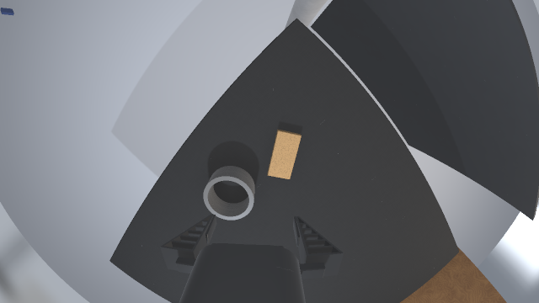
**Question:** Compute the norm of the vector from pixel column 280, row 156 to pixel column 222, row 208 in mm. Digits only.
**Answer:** 152

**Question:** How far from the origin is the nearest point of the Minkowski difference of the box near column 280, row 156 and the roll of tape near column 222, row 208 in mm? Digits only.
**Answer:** 32

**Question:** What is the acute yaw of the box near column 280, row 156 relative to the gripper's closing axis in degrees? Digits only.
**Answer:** 79

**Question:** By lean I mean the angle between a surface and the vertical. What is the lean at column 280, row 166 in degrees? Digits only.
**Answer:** 90

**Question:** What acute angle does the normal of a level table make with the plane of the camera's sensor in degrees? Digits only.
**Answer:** 72

